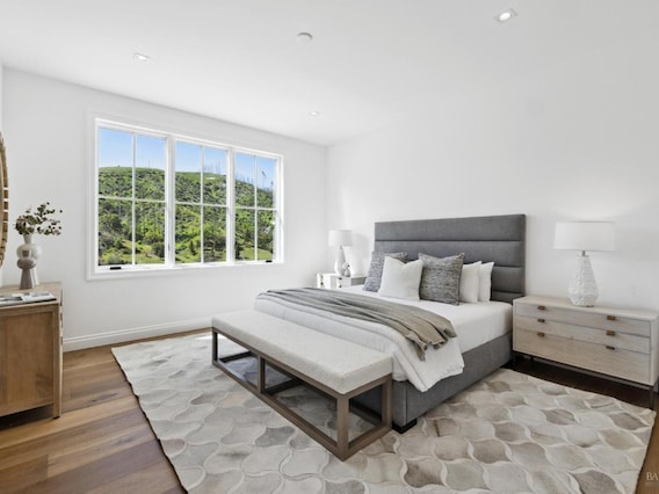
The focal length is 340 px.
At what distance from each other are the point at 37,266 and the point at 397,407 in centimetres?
348

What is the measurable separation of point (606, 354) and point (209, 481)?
279 centimetres

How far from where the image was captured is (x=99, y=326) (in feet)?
11.5

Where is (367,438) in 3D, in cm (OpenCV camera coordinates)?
(21, 107, 191)

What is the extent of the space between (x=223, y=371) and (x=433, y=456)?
1791mm

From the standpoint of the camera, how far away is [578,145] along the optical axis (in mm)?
3101

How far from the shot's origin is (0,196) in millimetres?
2586

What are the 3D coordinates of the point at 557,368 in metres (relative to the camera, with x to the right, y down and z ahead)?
(2.06, 1.10, 3.18)

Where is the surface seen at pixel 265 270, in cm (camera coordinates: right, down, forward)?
(-94, 35, 491)

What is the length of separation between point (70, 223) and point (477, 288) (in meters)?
4.09

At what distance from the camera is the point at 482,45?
9.13 ft

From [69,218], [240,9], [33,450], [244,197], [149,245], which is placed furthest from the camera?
[244,197]

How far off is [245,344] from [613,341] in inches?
106

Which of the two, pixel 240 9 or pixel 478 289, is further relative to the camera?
pixel 478 289

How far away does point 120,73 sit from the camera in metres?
3.13

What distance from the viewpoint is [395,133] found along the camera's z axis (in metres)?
4.55

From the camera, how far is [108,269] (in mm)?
3641

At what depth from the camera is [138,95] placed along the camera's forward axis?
361cm

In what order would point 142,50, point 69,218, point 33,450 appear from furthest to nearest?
1. point 69,218
2. point 142,50
3. point 33,450

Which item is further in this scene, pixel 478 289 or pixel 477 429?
pixel 478 289

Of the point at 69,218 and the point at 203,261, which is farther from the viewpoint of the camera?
the point at 203,261

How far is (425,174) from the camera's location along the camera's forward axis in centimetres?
425

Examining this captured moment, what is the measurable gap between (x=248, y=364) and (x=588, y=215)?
3.26 m
